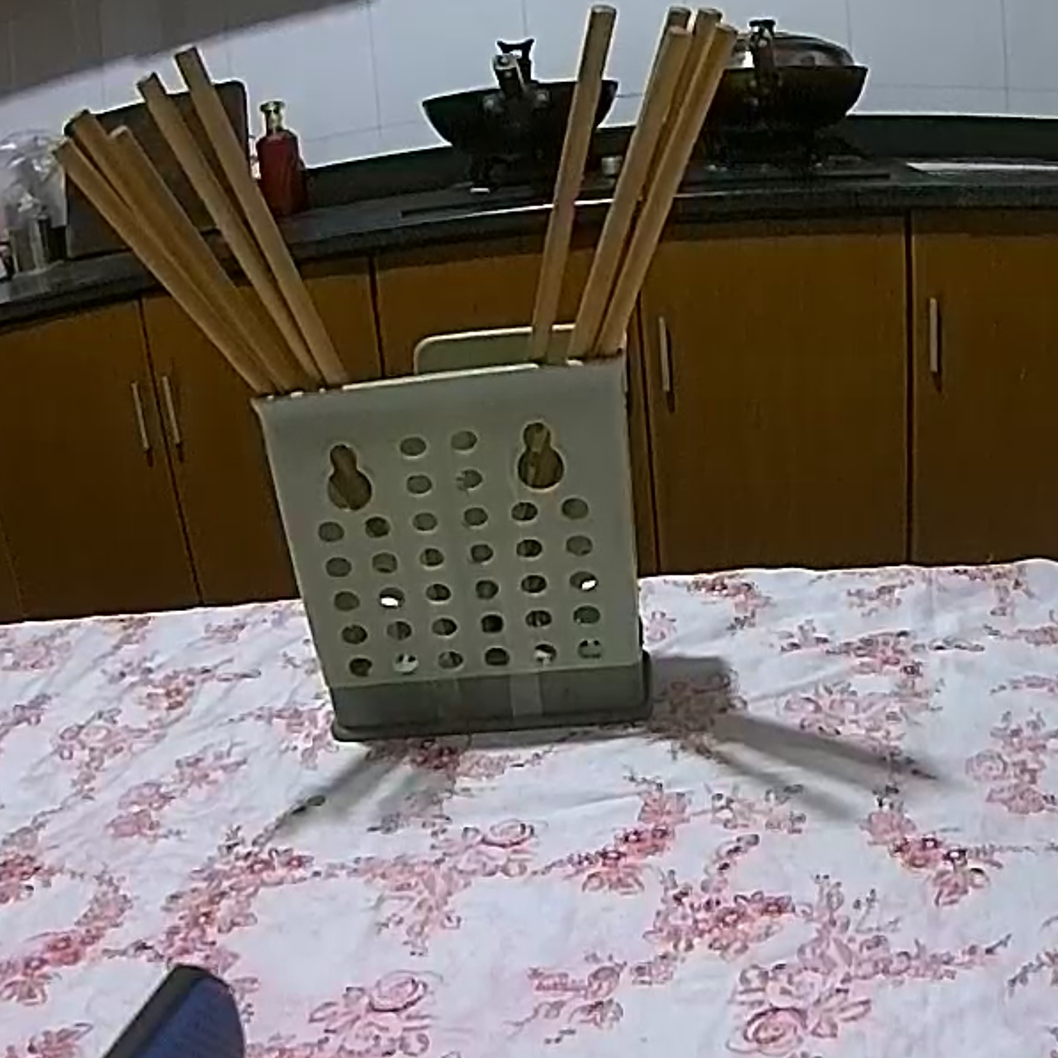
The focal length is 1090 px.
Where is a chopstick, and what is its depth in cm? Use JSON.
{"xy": [716, 41], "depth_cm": 28.0}
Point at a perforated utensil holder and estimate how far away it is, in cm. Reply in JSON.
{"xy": [458, 497], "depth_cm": 37.2}
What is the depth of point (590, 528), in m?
0.382
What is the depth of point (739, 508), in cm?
157.8
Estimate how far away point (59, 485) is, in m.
1.547
